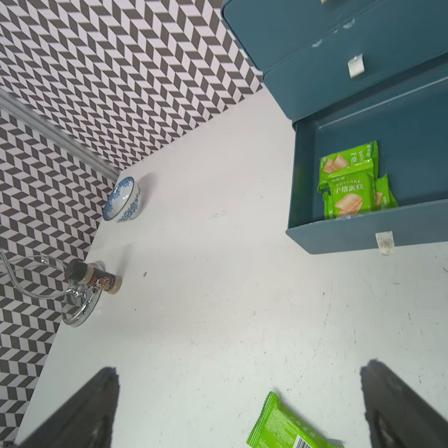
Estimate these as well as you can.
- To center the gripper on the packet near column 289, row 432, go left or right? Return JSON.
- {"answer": "right"}
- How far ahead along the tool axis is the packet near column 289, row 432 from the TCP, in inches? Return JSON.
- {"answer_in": 3.3}
